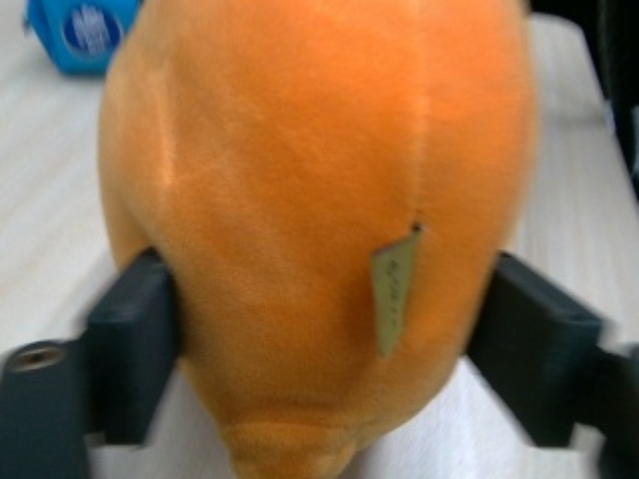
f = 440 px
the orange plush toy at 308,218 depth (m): 0.067
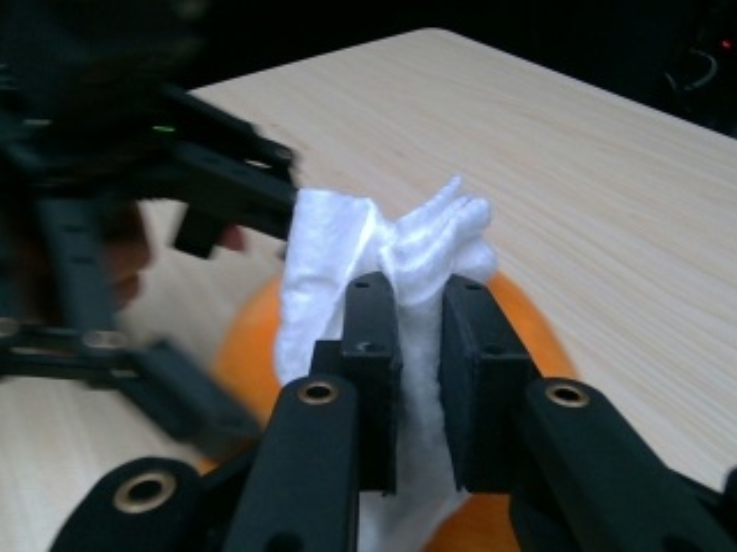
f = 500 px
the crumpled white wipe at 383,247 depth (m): 0.111
